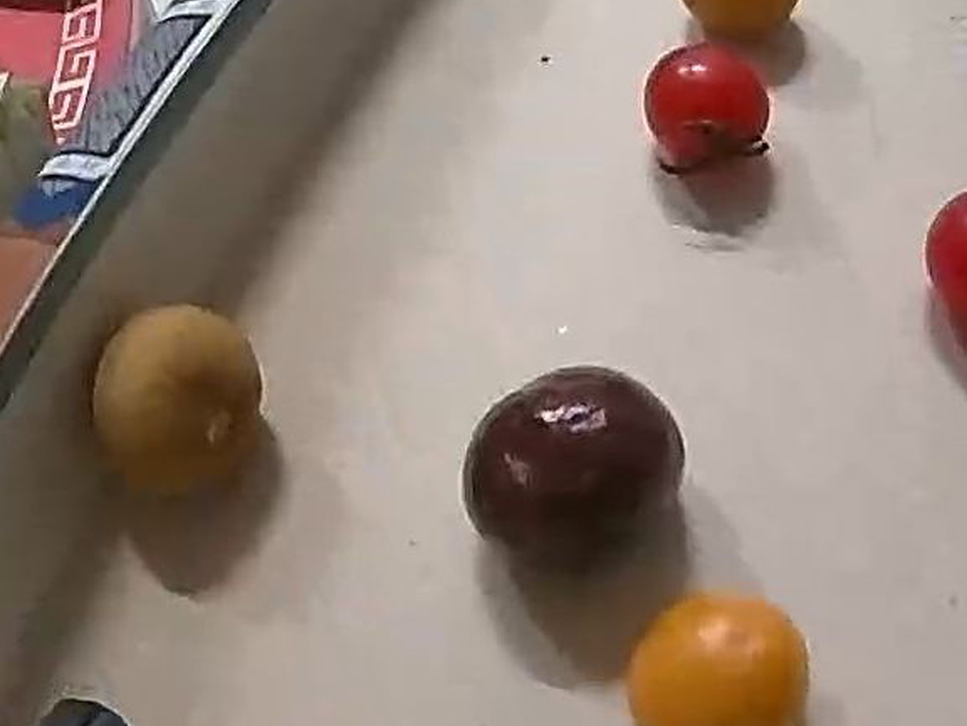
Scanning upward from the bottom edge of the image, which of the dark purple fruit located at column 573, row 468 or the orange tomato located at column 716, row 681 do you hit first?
the orange tomato
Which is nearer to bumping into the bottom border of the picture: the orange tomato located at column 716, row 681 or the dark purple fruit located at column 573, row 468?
the orange tomato
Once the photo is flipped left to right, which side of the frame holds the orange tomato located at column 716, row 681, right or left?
left
